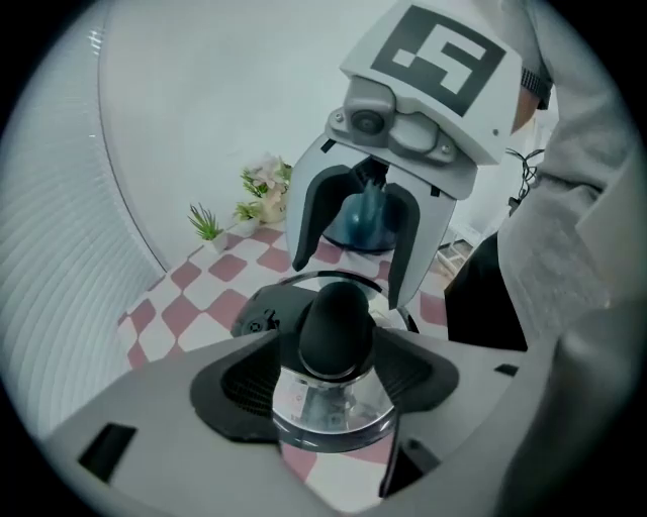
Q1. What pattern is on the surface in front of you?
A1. Pink and white checks

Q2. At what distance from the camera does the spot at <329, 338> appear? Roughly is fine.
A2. 116 millimeters

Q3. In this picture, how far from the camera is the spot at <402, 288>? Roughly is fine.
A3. 115 millimeters

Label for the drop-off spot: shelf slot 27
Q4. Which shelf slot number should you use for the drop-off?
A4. Slot 27

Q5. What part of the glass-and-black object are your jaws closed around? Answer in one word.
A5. Knob

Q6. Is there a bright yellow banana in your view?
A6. No, there isn't.

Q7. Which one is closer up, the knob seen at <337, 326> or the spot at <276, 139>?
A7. The knob seen at <337, 326>

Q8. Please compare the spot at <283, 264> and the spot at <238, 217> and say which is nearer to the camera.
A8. The spot at <283, 264>

